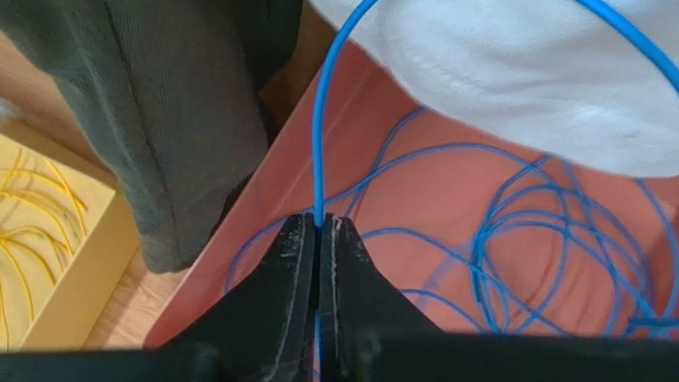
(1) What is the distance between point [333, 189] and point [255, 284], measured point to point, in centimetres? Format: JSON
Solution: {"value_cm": 23.7}
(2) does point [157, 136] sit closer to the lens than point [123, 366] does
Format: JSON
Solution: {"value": false}
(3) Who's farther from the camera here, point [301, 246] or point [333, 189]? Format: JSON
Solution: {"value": "point [333, 189]"}
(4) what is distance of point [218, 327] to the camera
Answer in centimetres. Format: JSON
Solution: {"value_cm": 8.4}
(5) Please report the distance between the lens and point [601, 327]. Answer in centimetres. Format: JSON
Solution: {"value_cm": 31.2}
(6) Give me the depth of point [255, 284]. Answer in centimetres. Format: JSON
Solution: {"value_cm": 10.2}
